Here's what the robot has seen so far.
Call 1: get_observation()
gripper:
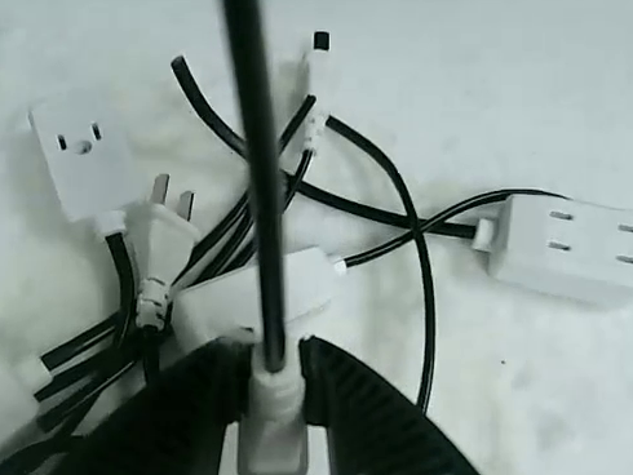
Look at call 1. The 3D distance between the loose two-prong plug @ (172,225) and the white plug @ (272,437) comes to 10 centimetres.
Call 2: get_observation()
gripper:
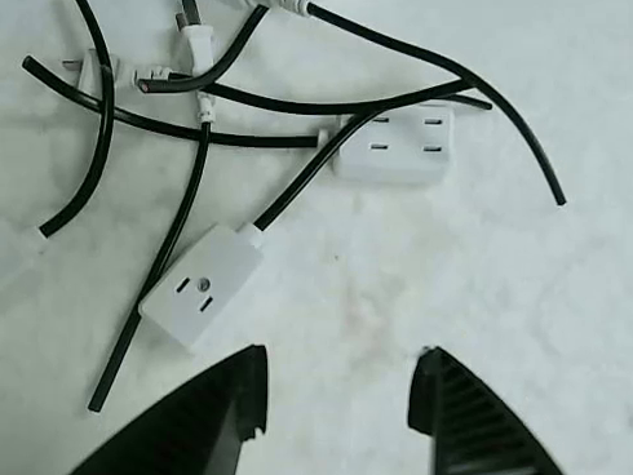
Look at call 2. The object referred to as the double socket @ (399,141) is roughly 4 centimetres long.
